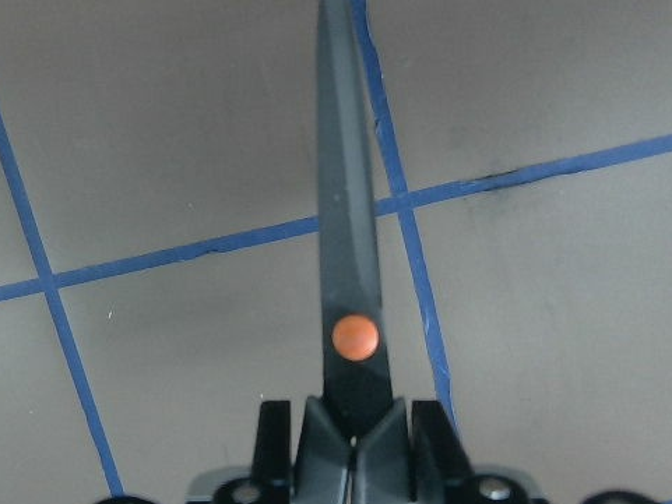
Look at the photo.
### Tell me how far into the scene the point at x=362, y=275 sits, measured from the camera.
15.0 cm.

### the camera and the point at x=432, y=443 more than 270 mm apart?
No.

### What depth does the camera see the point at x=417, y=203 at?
39.9 cm.

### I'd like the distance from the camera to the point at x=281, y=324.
41.5 cm.

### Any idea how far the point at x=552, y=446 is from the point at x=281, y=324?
19.1 cm.

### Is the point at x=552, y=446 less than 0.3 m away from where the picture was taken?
No.

